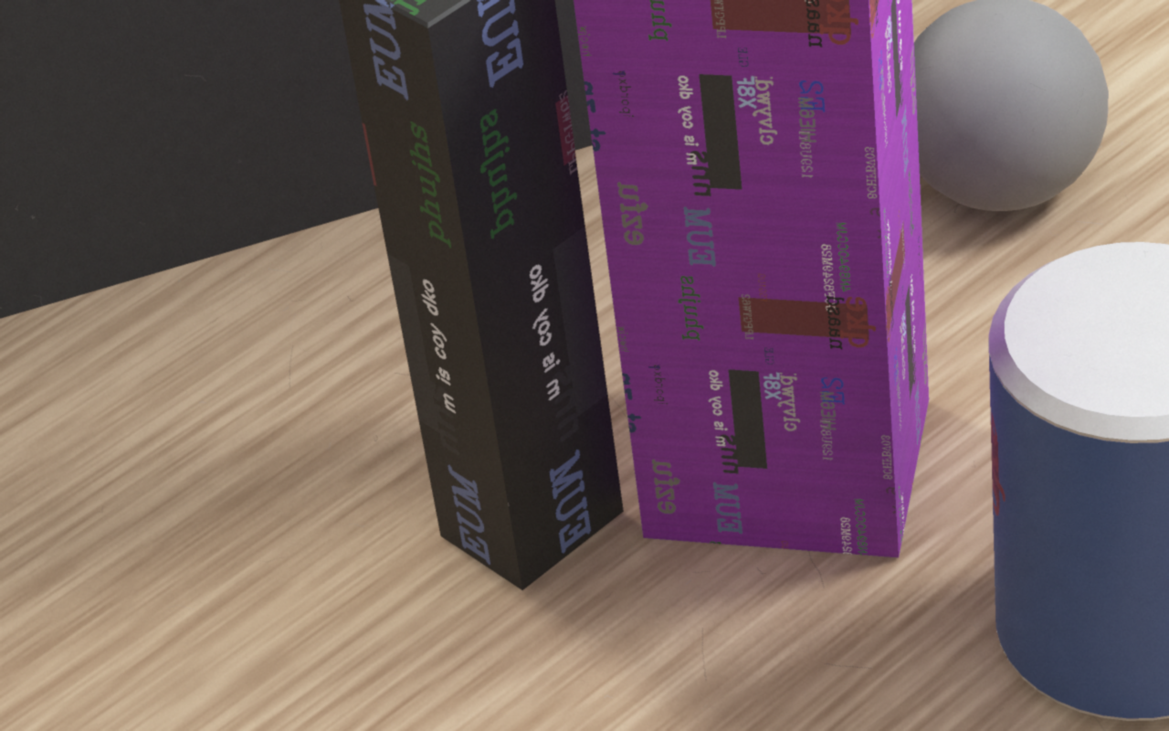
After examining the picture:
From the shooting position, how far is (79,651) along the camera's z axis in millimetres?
899

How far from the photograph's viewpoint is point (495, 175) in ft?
2.656

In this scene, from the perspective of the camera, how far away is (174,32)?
0.968 meters

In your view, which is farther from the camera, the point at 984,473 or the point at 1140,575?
the point at 984,473

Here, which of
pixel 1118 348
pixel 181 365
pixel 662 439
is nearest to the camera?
pixel 1118 348

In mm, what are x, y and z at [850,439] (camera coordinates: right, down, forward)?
(73, 20, 864)

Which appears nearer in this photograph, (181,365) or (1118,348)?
(1118,348)

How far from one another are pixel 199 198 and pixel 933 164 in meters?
0.234

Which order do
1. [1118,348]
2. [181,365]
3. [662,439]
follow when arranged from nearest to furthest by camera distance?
[1118,348], [662,439], [181,365]

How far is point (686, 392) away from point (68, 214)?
0.781 ft

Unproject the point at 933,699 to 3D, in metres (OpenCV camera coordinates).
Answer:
(0.094, 0.090, 0.852)

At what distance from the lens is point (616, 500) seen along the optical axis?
91.2 centimetres

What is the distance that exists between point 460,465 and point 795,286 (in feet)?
0.377

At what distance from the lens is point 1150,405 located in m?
0.769

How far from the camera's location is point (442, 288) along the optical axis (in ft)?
2.736

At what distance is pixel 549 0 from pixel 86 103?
0.230m

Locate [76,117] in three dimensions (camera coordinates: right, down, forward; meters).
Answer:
(-0.157, -0.077, 0.976)

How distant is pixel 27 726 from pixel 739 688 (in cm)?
19.8

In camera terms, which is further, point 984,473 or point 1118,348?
point 984,473

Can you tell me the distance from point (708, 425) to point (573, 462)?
0.138 ft

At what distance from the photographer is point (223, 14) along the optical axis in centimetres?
97.0

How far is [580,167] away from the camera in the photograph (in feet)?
3.414

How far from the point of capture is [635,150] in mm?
811
